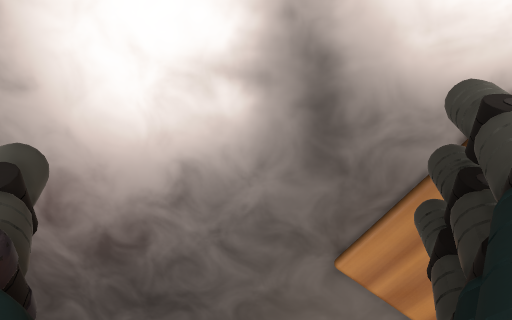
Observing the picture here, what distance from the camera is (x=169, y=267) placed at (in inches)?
16.26

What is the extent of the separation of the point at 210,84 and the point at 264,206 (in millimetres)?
132

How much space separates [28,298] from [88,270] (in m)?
0.324

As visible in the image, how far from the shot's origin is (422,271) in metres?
0.369

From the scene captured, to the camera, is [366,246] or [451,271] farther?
[366,246]

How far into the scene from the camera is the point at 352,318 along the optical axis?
1.378 ft

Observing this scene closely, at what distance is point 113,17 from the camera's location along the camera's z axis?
30.8 cm

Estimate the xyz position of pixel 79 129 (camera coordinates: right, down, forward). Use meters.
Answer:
(-0.169, -0.029, 0.353)

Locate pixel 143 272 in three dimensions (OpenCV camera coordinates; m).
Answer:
(-0.128, 0.128, 0.419)

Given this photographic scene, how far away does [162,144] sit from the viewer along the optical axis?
0.352 metres

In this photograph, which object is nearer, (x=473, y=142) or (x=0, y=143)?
(x=473, y=142)

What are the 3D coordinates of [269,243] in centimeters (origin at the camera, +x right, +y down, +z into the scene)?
(1.4, 8.8, 38.8)

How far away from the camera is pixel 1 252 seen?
0.117 meters

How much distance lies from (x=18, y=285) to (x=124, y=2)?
249 mm

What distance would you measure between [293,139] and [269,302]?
20.1 cm

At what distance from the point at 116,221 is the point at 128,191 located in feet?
0.137

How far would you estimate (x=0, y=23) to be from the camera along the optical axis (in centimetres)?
31.8

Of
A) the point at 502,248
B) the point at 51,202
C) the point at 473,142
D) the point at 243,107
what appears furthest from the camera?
the point at 51,202

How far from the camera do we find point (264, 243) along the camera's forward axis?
388 millimetres

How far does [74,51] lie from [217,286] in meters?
0.282

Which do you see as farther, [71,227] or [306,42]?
[71,227]

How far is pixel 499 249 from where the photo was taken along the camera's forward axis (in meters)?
0.084

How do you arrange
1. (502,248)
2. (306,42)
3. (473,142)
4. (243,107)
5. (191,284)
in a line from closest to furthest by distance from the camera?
(502,248), (473,142), (306,42), (243,107), (191,284)
